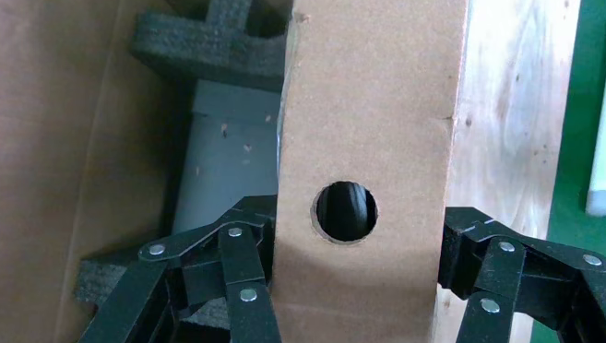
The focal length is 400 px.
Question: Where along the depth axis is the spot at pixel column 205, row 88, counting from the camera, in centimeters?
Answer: 45.4 centimeters

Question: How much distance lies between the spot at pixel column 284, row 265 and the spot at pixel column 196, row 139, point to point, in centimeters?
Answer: 37.5 centimeters

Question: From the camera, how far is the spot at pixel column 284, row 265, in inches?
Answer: 4.7 inches

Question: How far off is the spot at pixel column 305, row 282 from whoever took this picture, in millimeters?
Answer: 120 millimeters

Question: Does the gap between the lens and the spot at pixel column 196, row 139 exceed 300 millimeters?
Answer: yes

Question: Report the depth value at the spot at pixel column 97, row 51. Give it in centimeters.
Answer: 35.4 centimeters

